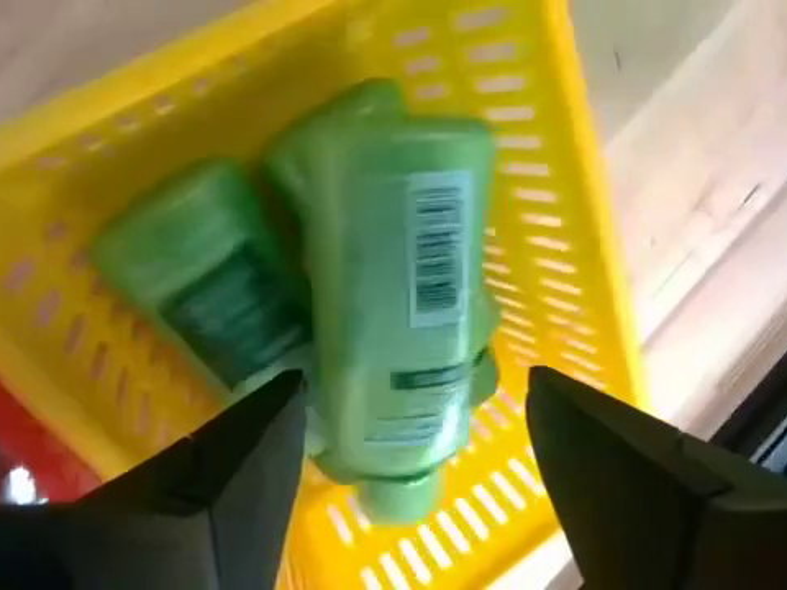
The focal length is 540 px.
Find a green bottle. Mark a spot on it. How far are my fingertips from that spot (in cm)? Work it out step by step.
Where the fingertips would meet: at (426, 387), depth ≈ 10.9 cm
Green bottle: at (187, 254), depth ≈ 10.7 cm
Forward = object depth - fingertip depth = 10.7 - 10.9 = -0.2 cm
Right of the fingertips ≈ -4.8 cm
Down from the fingertips ≈ -2.7 cm
Total distance = √(forward² + right² + down²) = √((-0.2)² + (-4.8)² + (-2.7)²) = 5.5 cm
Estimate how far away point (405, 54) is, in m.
0.12
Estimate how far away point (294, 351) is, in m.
0.12
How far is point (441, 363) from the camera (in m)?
0.11
